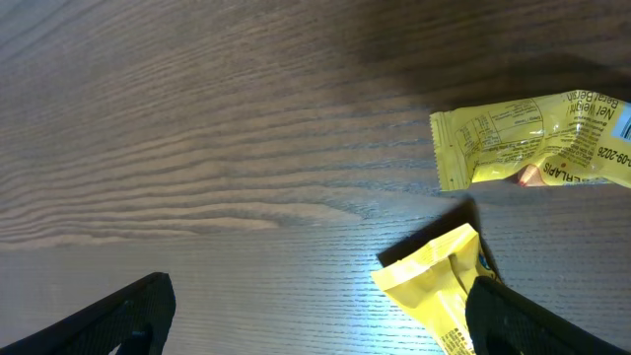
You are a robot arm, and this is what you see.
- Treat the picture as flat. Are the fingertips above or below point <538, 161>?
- Below.
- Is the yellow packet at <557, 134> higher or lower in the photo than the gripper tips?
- Higher.
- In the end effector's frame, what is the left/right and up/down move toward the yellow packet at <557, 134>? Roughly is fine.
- Right by 4in, then up by 1in.
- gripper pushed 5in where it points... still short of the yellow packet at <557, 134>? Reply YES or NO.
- NO.
